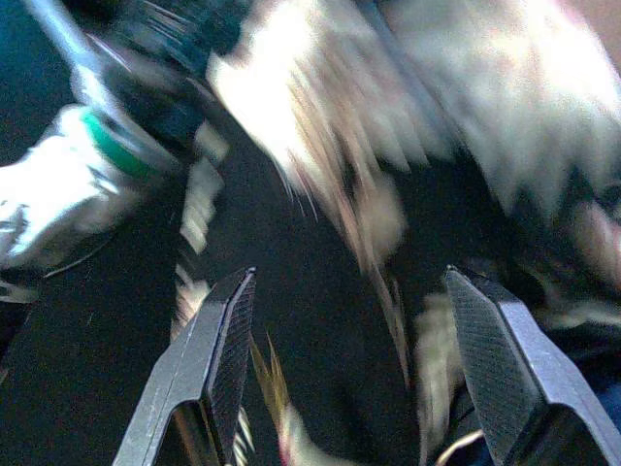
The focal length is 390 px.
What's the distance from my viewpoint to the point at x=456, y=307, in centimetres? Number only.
11.1
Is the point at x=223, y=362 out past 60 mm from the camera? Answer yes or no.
yes
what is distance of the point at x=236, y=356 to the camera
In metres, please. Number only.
0.087
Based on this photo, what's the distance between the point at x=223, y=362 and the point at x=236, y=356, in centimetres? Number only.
0.9
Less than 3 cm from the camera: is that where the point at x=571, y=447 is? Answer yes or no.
no
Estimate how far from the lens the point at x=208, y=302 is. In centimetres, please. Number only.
9.0
